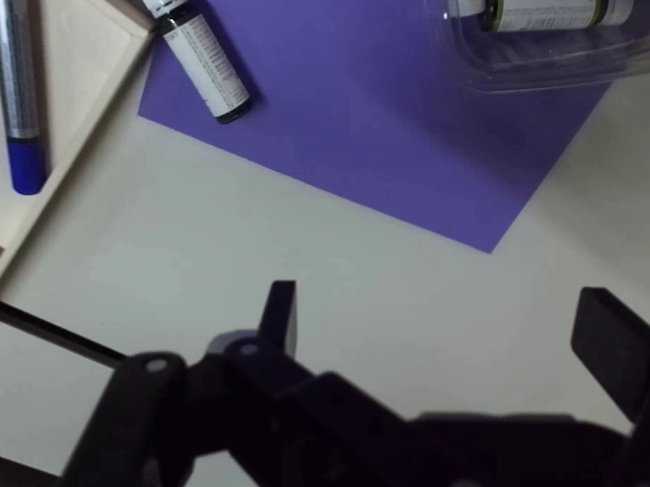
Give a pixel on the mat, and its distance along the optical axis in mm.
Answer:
[380,133], 331 mm

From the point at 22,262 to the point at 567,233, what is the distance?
395mm

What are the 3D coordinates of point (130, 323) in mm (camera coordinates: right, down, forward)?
(-151, 62, 410)

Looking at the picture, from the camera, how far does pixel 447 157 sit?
1.117 ft

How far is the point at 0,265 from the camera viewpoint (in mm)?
353

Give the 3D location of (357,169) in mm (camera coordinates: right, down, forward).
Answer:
(22, -49, 344)

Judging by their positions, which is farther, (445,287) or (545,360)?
(545,360)

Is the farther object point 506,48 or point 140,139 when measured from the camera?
point 140,139

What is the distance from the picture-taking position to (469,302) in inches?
15.91

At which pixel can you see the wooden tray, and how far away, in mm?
(98,104), 302 mm

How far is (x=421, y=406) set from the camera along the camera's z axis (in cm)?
46.4

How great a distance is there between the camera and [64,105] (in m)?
0.323

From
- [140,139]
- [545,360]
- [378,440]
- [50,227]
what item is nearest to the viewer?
[378,440]

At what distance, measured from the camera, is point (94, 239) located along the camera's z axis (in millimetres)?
371

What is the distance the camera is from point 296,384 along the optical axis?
100 mm

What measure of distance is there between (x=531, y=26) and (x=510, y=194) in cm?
11.4

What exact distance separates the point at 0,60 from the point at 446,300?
33.0 centimetres

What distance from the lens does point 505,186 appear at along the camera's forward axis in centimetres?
35.1

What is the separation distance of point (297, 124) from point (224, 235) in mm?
97

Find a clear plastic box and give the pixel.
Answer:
[523, 82]
